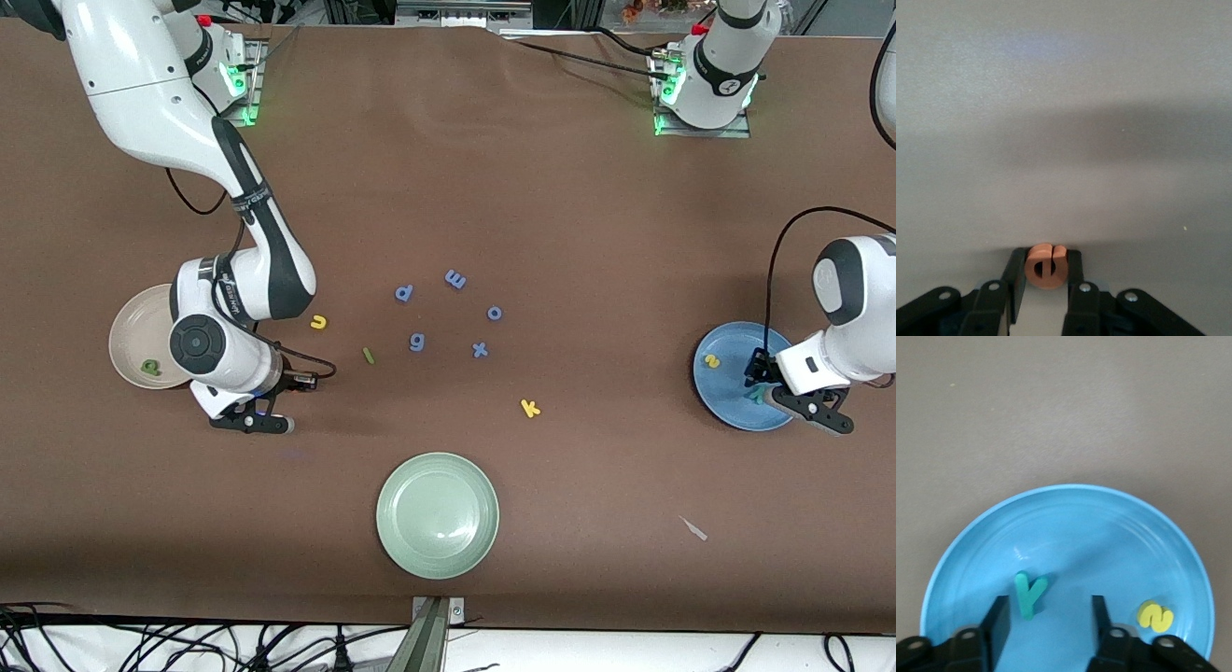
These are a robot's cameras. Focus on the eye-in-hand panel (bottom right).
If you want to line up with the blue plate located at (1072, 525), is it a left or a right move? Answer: right
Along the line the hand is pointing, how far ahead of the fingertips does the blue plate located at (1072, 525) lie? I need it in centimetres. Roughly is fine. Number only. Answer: 3
